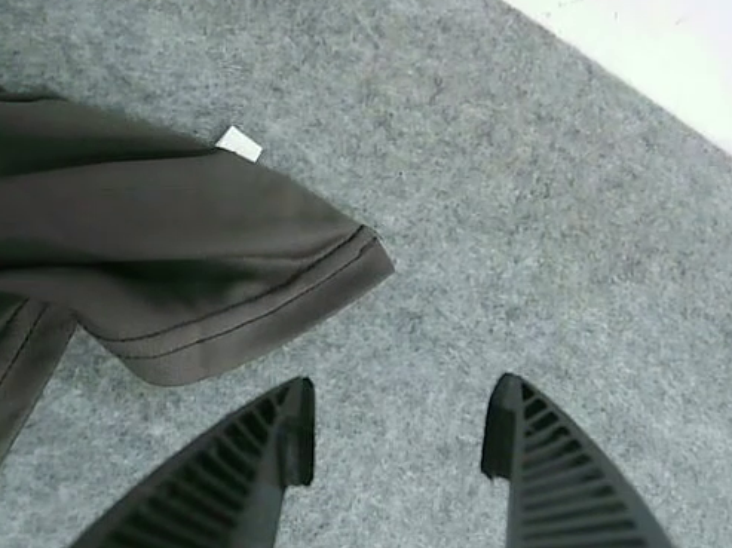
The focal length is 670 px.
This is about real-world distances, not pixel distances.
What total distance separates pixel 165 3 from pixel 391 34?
3.50 inches

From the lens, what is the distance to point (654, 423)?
27.6 cm

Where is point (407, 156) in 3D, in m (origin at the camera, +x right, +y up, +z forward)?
(0.017, 0.047, 0.268)

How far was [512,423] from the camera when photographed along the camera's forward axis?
11.1cm

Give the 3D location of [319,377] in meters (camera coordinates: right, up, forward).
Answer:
(-0.016, -0.036, 0.233)

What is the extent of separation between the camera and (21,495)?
19.4cm

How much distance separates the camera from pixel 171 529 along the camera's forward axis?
89 millimetres

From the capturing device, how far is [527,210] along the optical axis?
28.2 cm

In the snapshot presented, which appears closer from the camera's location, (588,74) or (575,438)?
(575,438)

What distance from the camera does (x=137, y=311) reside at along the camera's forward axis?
0.674 feet

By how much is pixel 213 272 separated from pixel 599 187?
0.178 m

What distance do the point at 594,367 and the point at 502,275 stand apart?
0.179 feet

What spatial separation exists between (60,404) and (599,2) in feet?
0.860

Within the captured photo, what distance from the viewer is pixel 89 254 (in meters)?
0.205

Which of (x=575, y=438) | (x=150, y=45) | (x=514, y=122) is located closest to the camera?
(x=575, y=438)

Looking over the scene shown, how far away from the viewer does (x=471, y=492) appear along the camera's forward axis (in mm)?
242

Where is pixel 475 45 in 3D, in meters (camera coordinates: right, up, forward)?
(0.048, 0.100, 0.292)

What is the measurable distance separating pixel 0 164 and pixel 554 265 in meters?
0.204

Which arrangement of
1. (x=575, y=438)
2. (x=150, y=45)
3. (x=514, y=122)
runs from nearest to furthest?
(x=575, y=438) < (x=150, y=45) < (x=514, y=122)

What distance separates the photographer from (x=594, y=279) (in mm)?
284

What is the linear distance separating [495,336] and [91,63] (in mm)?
175

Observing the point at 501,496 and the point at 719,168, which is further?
the point at 719,168
